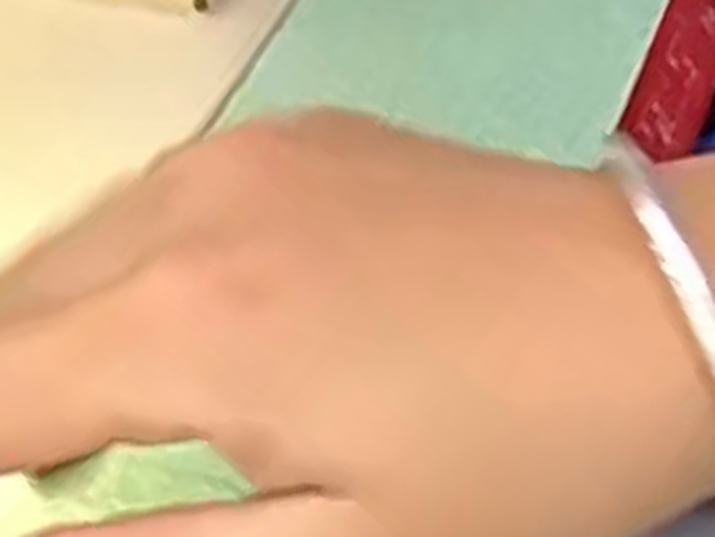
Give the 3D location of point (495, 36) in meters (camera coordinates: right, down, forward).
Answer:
(0.042, -0.071, 0.435)

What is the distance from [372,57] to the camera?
43.9 cm

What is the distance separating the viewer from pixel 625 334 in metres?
0.183

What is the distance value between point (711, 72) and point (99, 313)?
0.319 m

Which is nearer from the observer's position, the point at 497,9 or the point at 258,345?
the point at 258,345

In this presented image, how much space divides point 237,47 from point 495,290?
28.2 cm

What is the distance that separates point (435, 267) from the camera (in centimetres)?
18.2

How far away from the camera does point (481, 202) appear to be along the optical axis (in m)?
0.191

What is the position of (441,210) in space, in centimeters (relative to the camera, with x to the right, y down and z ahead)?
(1.1, -0.8, 19.0)

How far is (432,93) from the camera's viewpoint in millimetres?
428

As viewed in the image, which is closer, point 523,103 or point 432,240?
point 432,240

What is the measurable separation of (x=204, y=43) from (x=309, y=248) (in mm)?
283

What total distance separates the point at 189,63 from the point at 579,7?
122mm

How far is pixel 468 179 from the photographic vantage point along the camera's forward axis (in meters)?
0.196

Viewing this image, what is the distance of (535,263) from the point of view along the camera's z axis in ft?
0.605

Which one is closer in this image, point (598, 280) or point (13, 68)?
point (598, 280)

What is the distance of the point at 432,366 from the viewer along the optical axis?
179 mm

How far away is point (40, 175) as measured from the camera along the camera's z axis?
416 mm

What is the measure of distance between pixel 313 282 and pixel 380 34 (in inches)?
10.95

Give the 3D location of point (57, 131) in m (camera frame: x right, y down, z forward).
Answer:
(-0.087, -0.040, 0.426)
